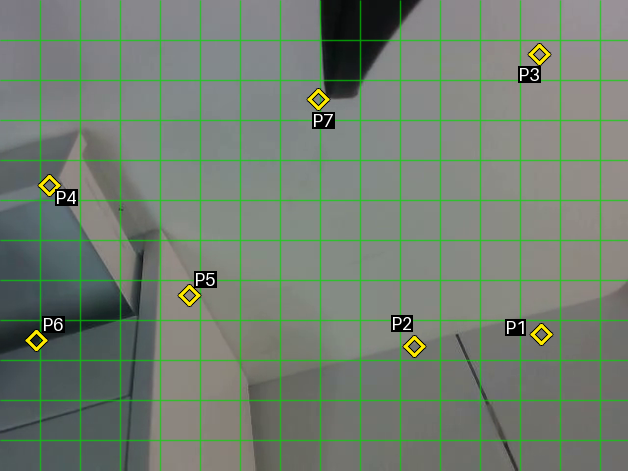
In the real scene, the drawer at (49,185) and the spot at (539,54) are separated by 39.2 centimetres, point to point.
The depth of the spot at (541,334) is 70.7 centimetres.
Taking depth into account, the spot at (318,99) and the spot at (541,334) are 40.9 centimetres apart.
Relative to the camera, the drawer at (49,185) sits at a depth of 41.4 centimetres.
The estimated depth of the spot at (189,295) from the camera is 58.3 centimetres.
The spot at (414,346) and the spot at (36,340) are 41.7 centimetres apart.
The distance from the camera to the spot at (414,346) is 73.0 centimetres.
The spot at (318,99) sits 49.4 centimetres from the camera.
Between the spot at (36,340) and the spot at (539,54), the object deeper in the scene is the spot at (36,340).
